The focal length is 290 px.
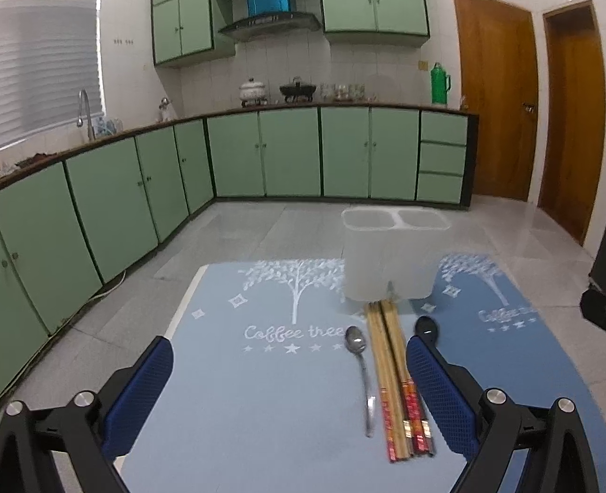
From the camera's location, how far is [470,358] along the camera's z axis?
305 millimetres

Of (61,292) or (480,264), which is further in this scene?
(61,292)

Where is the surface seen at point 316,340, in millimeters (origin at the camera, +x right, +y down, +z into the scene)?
(18, 121, 360)

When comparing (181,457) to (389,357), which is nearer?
(181,457)

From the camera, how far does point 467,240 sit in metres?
1.636

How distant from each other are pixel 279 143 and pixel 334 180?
1.658 ft

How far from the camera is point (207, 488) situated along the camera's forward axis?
0.184 metres

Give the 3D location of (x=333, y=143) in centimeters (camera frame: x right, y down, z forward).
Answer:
(22.7, -75.7, 203.7)

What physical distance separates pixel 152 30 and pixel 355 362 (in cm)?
298.6

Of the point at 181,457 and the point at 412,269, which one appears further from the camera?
the point at 412,269

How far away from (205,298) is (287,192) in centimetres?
192.7

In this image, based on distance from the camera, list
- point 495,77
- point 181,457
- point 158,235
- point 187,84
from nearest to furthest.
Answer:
point 181,457 < point 158,235 < point 495,77 < point 187,84

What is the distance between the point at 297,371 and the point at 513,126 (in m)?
2.970

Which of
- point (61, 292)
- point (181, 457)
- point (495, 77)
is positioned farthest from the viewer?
point (495, 77)

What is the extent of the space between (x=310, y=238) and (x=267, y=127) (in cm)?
97.1

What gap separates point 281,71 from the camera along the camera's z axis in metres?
2.300

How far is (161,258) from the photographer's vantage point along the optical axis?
1.606 metres

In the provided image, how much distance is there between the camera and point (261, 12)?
1787mm

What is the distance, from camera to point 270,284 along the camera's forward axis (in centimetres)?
47.0

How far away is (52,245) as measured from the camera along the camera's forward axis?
0.926 meters

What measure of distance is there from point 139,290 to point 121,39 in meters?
2.046

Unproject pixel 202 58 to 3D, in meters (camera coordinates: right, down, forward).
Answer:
(-0.918, -1.776, 2.177)

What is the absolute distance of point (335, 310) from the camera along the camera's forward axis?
0.408 m
